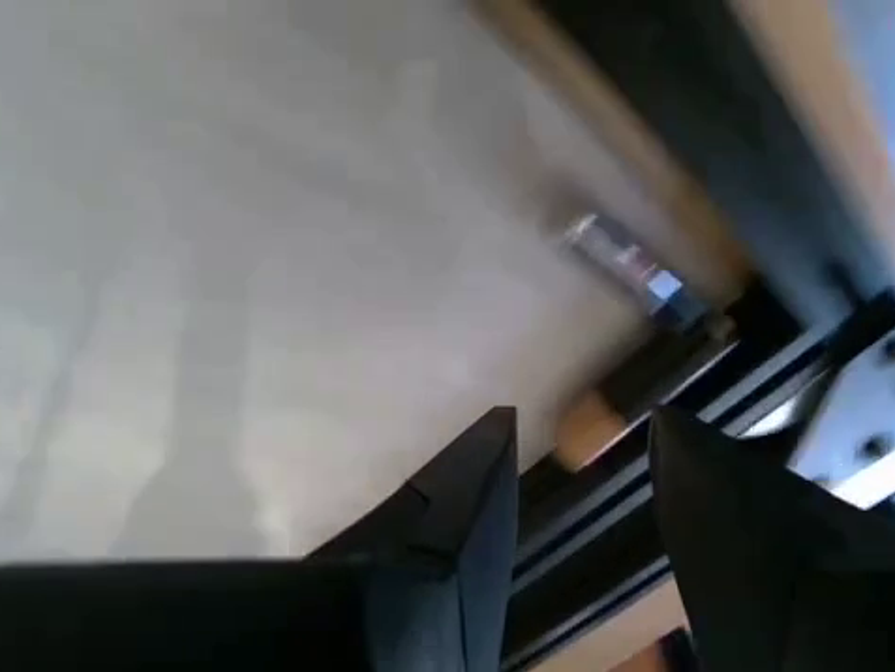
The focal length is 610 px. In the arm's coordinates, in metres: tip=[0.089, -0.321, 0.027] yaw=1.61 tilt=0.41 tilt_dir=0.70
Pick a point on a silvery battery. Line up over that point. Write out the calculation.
Silvery battery: pixel (620, 258)
Where the gripper would land: (537, 332)
Offset right in the picture ≈ 0.016 m
Offset up in the picture ≈ 0.018 m
Picture right, in the arm's axes = (cos(yaw), sin(yaw)) = (cos(1.61), sin(1.61)) = (-0.039, 0.999)
Picture up, in the arm's axes = (-sin(yaw), cos(yaw)) = (-0.999, -0.039)
Move = offset right × picture right + offset up × picture up = 0.016 × (-0.039, 0.999) + 0.018 × (-0.999, -0.039) = (-0.019, 0.015) m
Target = tip + move = (0.089, -0.321) + (-0.019, 0.015) = (0.070, -0.306) m
Distance to move = √((-0.019)² + 0.015²) = 0.024 m
Already lined up (within 0.02 m)? 0.024 ≥ 0.02, so no
